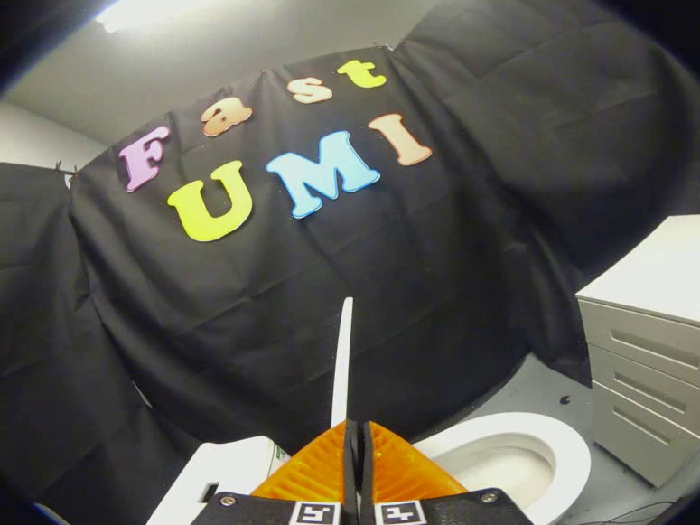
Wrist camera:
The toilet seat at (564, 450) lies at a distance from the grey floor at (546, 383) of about 36.8 inches.
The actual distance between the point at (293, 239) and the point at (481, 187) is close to 32.0 inches.
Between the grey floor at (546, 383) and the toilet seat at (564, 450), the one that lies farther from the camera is the grey floor.
